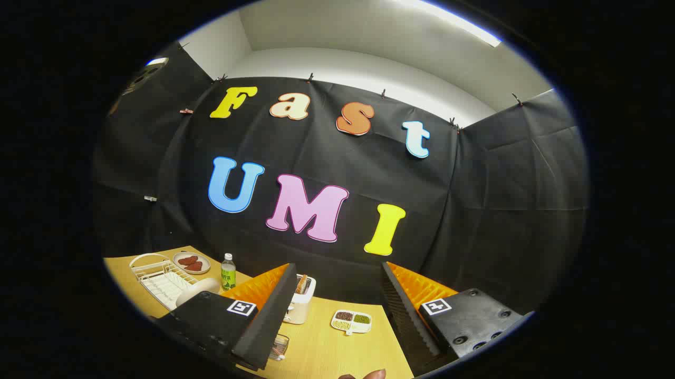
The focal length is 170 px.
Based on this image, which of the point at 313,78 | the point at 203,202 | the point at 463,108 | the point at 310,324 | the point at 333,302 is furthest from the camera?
the point at 463,108

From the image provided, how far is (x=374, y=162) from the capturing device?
856 mm

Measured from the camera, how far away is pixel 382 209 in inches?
33.05

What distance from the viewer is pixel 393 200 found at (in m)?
0.851

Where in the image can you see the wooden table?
[326,352]

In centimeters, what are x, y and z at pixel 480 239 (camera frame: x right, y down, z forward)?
(68.2, 24.6, 62.3)

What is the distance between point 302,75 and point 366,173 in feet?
3.007

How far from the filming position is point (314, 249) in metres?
0.777

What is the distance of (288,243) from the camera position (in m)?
0.766

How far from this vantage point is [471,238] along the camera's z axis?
67.5 centimetres

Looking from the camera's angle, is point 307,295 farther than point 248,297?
Yes

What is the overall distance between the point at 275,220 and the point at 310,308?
485 millimetres

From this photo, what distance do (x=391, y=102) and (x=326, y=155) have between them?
1.931 feet

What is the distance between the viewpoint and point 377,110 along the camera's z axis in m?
0.884

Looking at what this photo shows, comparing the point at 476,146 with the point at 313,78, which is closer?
the point at 476,146

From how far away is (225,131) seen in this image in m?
0.776

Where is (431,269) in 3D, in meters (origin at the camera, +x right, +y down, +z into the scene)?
(0.513, 0.485, 0.813)

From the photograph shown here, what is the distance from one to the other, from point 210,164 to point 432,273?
144.6 centimetres
